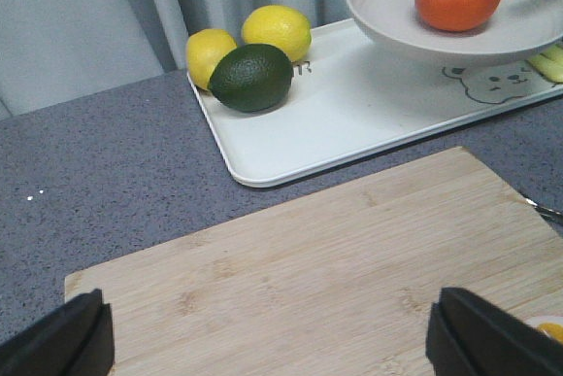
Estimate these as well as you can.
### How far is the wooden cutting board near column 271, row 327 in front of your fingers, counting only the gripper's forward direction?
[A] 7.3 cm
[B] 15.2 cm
B

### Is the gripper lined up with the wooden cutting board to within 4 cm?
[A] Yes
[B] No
B

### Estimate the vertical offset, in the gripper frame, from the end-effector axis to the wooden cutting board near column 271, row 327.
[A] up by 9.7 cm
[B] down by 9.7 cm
B

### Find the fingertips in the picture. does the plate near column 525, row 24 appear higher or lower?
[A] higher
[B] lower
A

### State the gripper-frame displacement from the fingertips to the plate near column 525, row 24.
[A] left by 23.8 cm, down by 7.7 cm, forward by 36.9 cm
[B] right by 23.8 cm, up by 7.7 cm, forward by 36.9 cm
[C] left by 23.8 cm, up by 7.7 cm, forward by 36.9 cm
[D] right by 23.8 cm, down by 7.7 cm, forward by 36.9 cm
B

